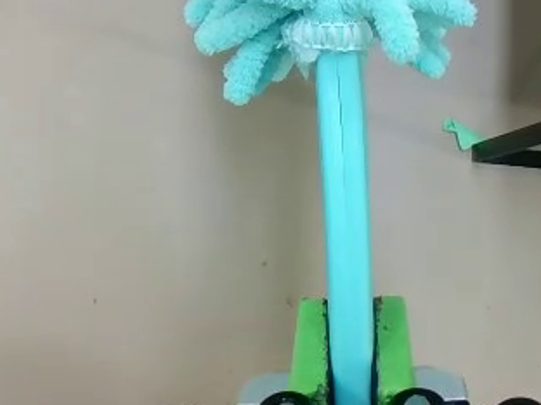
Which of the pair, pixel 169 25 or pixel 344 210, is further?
pixel 169 25

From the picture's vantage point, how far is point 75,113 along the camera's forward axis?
0.371 meters

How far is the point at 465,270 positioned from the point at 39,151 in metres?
0.265

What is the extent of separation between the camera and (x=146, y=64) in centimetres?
36.8

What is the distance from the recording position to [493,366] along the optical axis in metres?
0.346

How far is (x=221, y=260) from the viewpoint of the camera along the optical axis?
362 millimetres

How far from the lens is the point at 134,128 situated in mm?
368

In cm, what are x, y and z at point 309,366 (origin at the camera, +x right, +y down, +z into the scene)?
(0.8, 3.3, 12.5)

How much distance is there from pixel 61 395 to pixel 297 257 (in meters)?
0.171

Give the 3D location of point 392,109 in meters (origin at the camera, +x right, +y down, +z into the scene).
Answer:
(0.070, -0.053, 0.354)

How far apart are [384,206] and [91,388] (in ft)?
0.681

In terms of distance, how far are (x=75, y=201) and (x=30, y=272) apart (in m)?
0.054

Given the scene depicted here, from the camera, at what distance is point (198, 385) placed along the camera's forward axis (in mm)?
362

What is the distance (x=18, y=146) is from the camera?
1.228 ft

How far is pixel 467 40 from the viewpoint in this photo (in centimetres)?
35.2

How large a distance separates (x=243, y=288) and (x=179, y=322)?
1.71 inches

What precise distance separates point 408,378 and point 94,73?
30.7 cm

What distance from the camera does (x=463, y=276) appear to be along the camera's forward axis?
13.74 inches

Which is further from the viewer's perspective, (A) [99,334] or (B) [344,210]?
(A) [99,334]

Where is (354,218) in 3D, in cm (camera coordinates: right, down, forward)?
(1.7, 0.4, 13.0)
